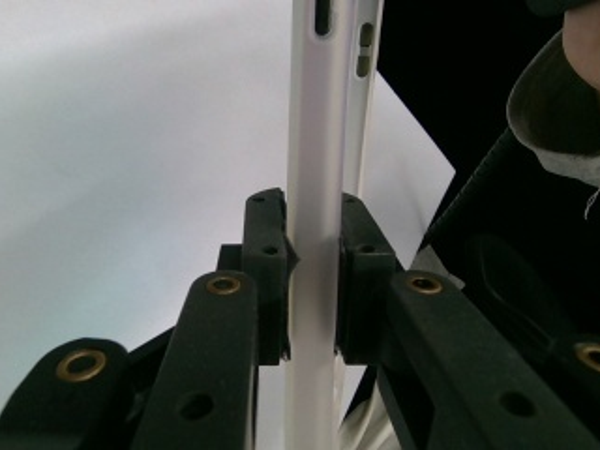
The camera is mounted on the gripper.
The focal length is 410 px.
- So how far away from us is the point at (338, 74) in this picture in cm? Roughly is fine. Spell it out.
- eight centimetres
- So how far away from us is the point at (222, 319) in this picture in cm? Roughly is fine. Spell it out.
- seven centimetres
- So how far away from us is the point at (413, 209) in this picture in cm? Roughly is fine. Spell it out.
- forty-three centimetres
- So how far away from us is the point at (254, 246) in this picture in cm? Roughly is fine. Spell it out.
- nine centimetres
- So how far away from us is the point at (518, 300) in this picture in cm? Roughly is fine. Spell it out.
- forty centimetres
